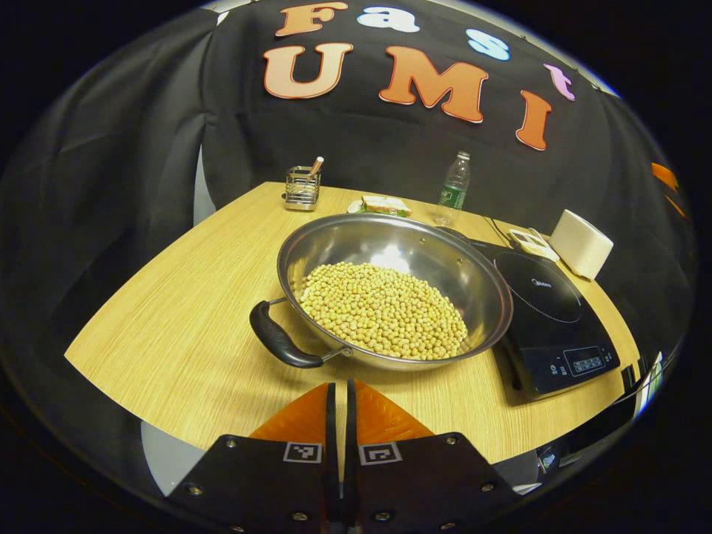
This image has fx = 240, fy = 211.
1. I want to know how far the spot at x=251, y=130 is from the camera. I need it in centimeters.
about 65.6 centimeters
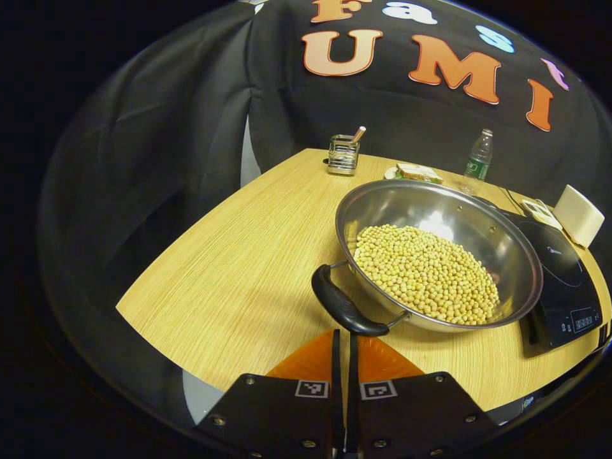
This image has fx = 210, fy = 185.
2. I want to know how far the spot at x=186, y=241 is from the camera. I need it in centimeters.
about 28.4 centimeters
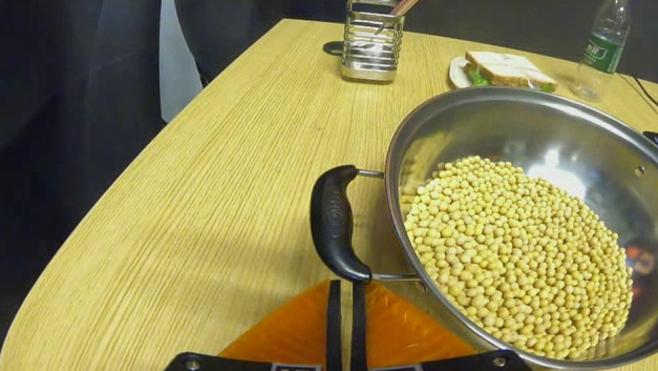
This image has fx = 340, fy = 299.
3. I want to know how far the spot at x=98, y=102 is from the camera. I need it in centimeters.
about 50.2 centimeters
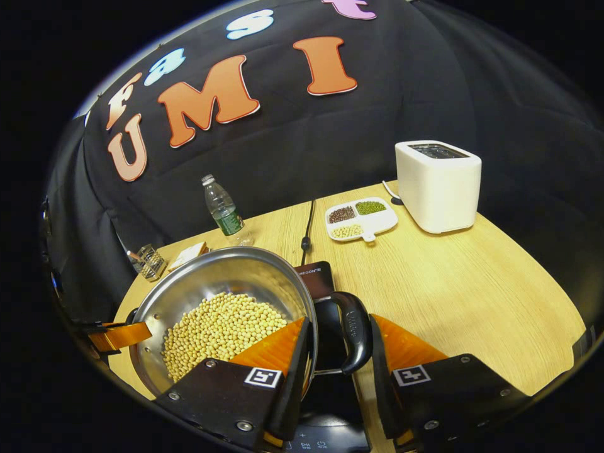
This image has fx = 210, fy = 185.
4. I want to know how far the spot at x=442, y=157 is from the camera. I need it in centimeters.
about 24.2 centimeters
